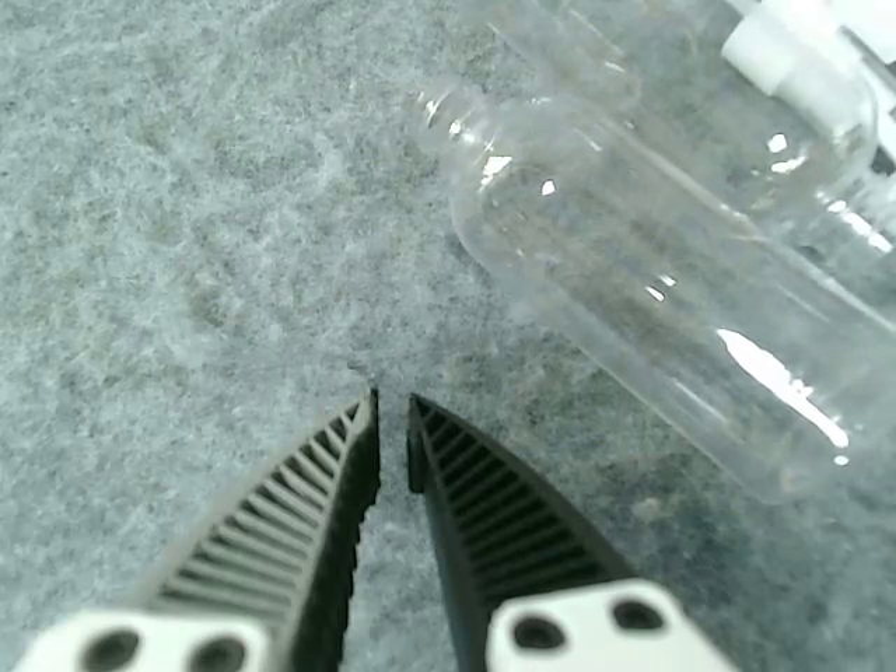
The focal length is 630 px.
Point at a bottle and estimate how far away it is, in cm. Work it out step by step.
Pixel: (760, 360)
Edge pixels: (433, 89), (874, 452)
Size in pixels = sqrt((874 - 433)**2 + (452 - 89)**2) = 571 px
Real size ~ 13.0 cm
Distance from the camera = focal length * real size / size in pixels = 630 * 13.0 / 571 = 14.3 cm
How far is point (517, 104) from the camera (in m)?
0.157
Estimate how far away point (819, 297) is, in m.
0.133
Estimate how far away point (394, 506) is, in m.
0.143
